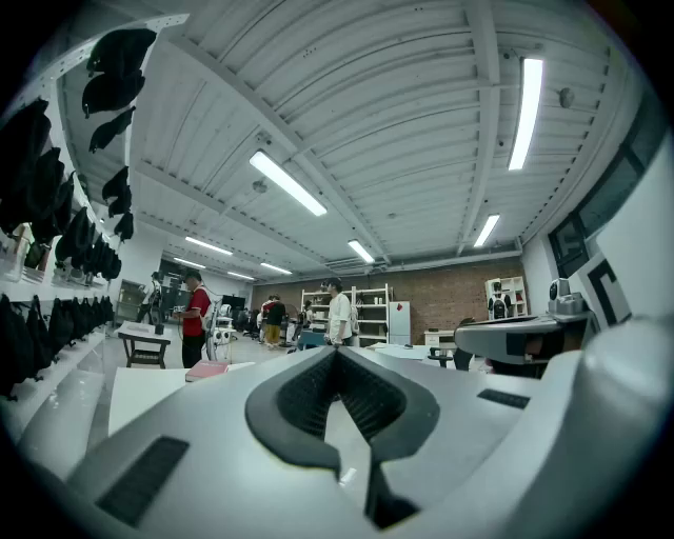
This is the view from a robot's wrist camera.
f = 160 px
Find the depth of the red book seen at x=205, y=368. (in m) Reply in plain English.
Seen from the camera, the red book seen at x=205, y=368 lies at a depth of 0.587 m.
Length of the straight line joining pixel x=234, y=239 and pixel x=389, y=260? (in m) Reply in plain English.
The Euclidean distance from pixel x=234, y=239 to pixel x=389, y=260 measures 4.309 m.
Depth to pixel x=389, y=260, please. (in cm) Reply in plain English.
From the lens, pixel x=389, y=260 is about 438.4 cm away.
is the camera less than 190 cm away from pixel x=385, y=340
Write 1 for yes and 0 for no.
0
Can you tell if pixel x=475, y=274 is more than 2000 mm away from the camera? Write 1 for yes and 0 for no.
1
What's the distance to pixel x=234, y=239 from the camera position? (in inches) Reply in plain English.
Measured from the camera, pixel x=234, y=239 is 150.5 in away.
